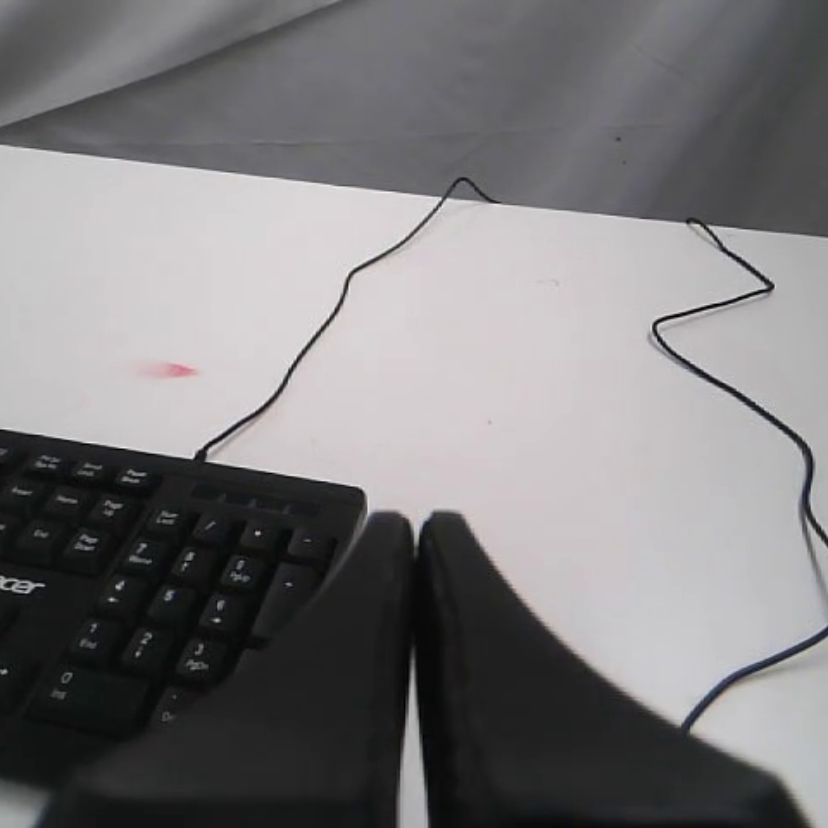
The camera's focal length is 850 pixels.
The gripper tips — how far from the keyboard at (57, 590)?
Roughly 21.2 centimeters
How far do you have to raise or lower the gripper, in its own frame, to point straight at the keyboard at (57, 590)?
9.5 centimeters down
